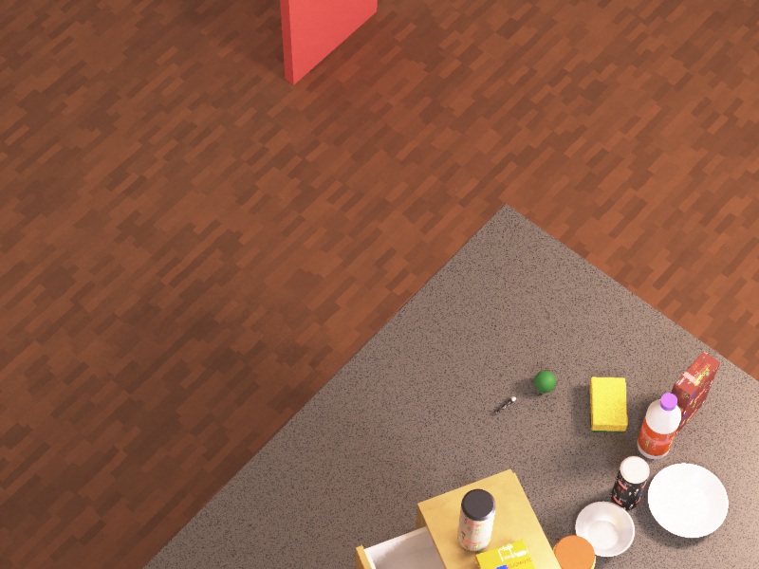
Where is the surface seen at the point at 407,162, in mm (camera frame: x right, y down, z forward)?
(72, -316, 4226)

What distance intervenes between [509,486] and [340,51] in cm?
202.4

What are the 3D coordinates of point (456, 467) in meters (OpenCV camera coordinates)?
(0.146, 0.345, 3.079)

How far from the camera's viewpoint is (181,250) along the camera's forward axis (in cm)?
408.3

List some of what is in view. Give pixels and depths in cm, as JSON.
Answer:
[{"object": "can", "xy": [475, 520], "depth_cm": 248.6}, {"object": "bottle", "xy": [659, 427], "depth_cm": 297.9}]

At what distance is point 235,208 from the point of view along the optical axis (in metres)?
4.150

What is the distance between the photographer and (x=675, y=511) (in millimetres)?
3032

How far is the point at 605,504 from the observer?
3013 mm

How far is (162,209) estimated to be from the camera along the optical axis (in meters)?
4.146

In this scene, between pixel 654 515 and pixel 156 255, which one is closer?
pixel 654 515

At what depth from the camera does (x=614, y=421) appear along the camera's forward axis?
3.091 meters

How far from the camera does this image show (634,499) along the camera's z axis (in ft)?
9.806

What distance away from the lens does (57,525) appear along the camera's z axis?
3.705 m

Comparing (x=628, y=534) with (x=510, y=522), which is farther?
(x=628, y=534)

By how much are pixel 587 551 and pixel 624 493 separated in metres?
0.181

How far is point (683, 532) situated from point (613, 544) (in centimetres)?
13.1

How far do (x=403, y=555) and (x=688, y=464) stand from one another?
653mm

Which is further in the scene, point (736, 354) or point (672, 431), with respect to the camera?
point (736, 354)
